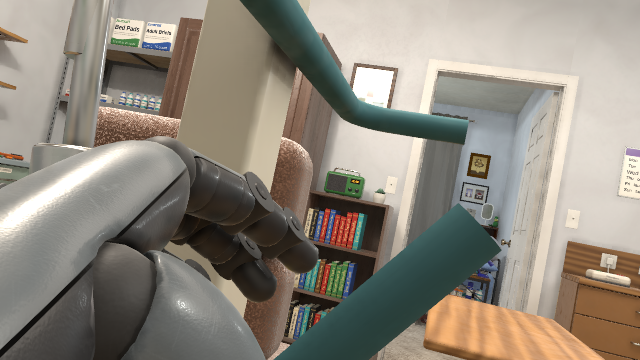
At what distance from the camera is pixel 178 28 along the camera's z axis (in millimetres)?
3239

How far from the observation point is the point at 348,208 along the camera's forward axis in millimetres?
3393

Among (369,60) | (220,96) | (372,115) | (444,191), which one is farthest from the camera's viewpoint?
(444,191)

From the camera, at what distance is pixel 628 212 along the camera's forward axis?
118.58 inches

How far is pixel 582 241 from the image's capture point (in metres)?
3.06

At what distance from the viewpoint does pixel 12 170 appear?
9.023 ft

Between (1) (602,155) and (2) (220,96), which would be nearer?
(2) (220,96)

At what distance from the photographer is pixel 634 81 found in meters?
3.08

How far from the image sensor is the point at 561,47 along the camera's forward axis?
3.21m

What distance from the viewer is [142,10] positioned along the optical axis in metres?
4.02

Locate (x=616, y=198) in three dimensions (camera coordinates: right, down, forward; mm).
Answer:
(1844, 115, 3036)

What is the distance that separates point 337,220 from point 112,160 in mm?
3061

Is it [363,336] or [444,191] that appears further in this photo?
[444,191]

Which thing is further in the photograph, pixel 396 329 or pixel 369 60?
pixel 369 60

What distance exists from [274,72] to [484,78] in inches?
129.64

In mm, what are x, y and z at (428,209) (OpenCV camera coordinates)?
(1482, 403, 6670)

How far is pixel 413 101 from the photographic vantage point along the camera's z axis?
3402 mm

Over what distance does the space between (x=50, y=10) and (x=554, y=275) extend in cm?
383.0

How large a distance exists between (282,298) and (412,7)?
9.771 feet

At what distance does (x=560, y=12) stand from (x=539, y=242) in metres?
1.52

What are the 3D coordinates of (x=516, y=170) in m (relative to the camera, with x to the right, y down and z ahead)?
(2.316, -0.112, 5.754)

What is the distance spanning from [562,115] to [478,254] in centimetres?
332.2

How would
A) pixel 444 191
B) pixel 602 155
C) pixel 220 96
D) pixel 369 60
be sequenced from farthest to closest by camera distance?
pixel 444 191, pixel 369 60, pixel 602 155, pixel 220 96
